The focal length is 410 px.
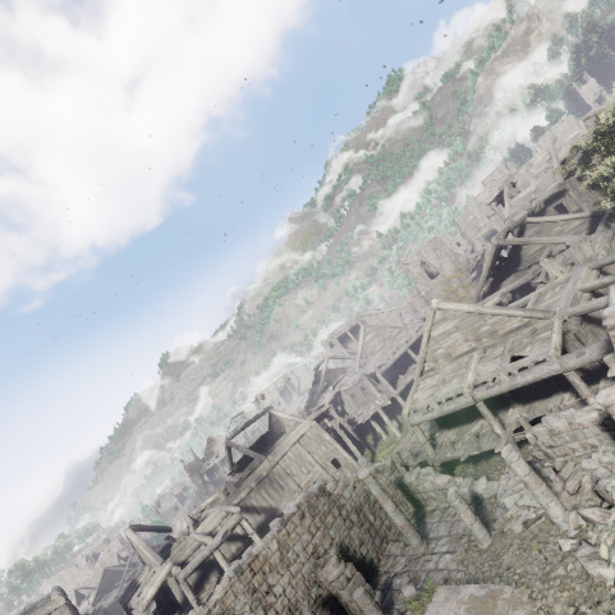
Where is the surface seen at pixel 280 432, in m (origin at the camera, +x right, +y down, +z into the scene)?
(-2.43, 11.59, 37.94)

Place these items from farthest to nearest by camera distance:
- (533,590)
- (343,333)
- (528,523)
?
(343,333) > (528,523) > (533,590)

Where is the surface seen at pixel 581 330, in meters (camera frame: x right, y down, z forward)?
(11.01, 0.94, 16.18)

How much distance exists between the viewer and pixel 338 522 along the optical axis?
18.6 meters

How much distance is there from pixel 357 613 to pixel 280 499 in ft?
45.7

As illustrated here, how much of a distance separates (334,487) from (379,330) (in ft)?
78.6

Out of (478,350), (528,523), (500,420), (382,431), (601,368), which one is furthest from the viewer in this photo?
(382,431)

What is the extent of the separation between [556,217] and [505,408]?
50.0 feet

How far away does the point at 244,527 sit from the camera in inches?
1023

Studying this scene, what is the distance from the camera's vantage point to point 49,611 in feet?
74.5

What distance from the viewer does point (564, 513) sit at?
39.8 ft

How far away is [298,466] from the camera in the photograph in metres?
31.5

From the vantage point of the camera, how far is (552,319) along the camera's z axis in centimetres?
1677

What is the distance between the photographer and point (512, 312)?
58.5ft

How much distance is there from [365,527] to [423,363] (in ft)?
28.8

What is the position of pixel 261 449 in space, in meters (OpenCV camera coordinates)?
(-4.41, 13.79, 39.91)

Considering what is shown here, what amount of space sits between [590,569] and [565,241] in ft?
61.2

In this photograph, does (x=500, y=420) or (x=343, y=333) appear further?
(x=343, y=333)

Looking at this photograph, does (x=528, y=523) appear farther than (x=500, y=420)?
No

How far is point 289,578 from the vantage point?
16492mm

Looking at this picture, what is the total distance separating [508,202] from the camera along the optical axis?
33.8 m

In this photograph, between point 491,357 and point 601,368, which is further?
point 491,357

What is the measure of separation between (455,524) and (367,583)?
4408 mm
